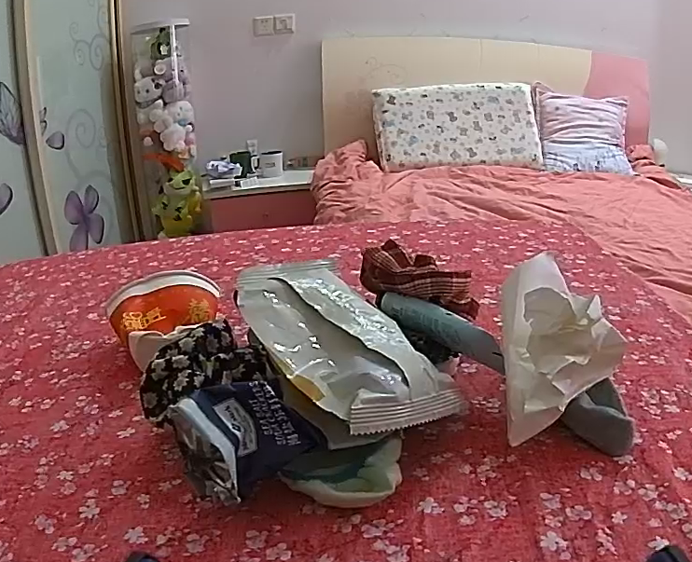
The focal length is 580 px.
The point at (657, 319) is further than the point at (594, 519) by how much? In millimeters, please.
194 mm
How much is the distance from the point at (657, 319) to the point at (378, 201)? In millimeters, please.
1336 mm
What depth does the camera see the point at (378, 201) at? In millimeters, please.
1726 mm
Report the depth value at the point at (590, 64). In millimeters, please.
2290 mm
What is the true 3D distance from the point at (590, 64) to the point at (230, 498)? In millimeters, please.
2579 mm
How far from the camera would you say the point at (230, 498) is? In millimeters, please.
238 mm
